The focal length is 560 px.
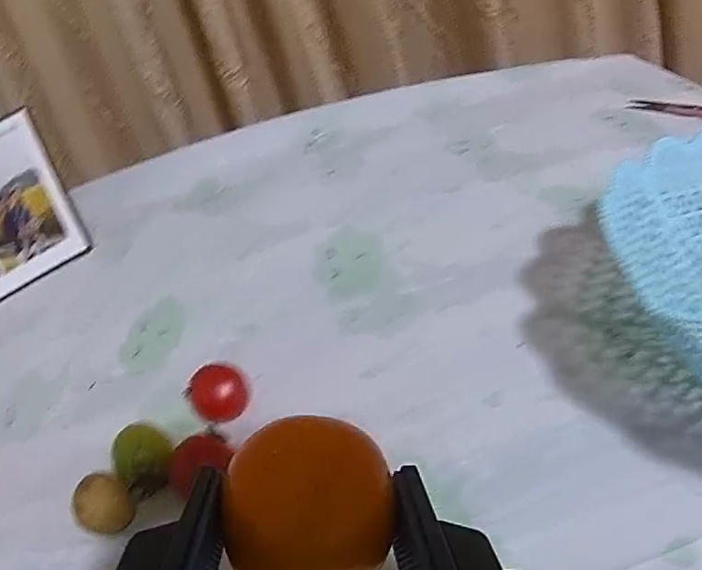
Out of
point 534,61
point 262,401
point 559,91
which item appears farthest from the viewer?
point 534,61

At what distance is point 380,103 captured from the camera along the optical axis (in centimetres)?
51.8

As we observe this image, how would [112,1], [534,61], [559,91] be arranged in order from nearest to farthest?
1. [559,91]
2. [112,1]
3. [534,61]

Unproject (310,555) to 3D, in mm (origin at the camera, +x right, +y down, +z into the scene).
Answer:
(-7, 49, 93)

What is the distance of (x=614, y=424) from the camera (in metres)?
0.193

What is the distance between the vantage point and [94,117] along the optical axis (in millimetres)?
866

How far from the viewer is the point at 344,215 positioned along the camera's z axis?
0.378 metres

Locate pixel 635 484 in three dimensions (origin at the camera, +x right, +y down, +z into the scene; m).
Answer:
(0.101, 0.066, 0.170)

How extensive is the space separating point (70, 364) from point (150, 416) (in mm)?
95

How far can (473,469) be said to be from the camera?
194 mm

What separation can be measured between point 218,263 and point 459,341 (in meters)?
0.184

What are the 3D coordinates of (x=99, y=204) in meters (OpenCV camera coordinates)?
(-0.242, -0.083, 0.506)

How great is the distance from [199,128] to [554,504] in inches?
33.61

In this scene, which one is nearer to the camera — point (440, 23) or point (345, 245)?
point (345, 245)

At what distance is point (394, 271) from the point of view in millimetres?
310

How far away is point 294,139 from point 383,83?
1.367 ft

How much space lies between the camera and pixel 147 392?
10.79 inches

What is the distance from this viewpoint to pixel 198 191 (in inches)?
19.01

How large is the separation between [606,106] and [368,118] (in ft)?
0.714

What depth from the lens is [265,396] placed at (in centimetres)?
25.2

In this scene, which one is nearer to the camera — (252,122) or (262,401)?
(262,401)

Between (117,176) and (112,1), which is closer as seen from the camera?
(117,176)

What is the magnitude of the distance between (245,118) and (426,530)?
2.765 feet
